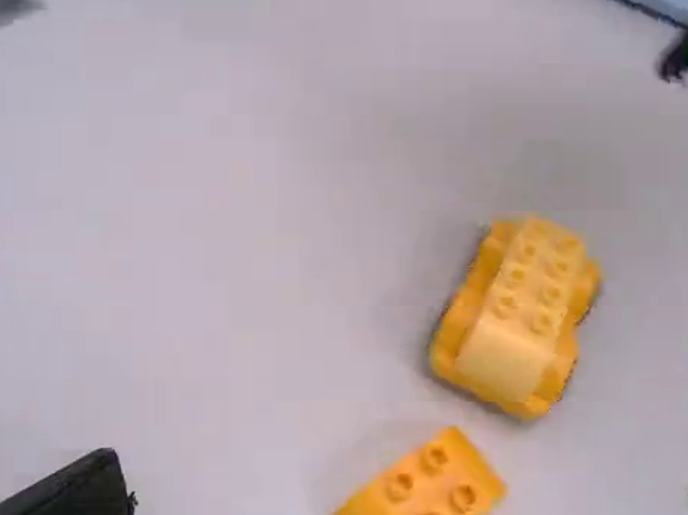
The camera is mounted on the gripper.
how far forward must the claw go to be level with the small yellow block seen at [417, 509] About 2.8 in along the axis.
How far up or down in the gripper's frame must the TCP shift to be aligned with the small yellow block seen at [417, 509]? Go 3.6 in down.
